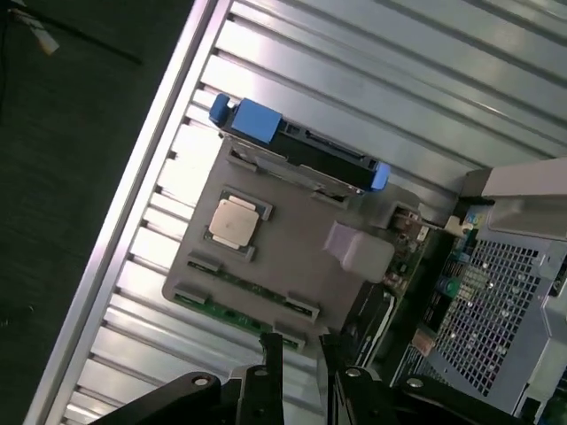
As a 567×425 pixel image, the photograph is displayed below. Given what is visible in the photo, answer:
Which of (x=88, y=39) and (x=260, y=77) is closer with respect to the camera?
(x=260, y=77)

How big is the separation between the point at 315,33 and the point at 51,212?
122.7 cm

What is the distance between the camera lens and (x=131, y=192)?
37.5 cm

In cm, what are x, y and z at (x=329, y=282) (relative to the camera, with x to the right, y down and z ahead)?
(4.9, 7.0, 37.1)

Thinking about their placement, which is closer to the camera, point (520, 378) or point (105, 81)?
point (520, 378)

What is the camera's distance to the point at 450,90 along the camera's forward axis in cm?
37.5

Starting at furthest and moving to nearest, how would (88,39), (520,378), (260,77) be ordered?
(88,39), (260,77), (520,378)

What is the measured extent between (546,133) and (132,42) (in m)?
1.277

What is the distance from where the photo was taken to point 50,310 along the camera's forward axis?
1.239 meters

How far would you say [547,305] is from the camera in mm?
227

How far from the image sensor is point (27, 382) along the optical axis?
1247 mm

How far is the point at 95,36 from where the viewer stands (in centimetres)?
121.3

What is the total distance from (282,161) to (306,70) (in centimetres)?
18.9

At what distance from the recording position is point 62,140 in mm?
1222

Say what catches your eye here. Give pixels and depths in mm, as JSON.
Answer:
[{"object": "gray holder", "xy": [283, 266], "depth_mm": 370}, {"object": "ram", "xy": [232, 312], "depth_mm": 366}]

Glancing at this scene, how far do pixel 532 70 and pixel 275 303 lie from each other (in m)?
0.374

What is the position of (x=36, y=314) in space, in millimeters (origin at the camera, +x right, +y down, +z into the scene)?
(-886, 354, 1242)

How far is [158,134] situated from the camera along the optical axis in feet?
1.236
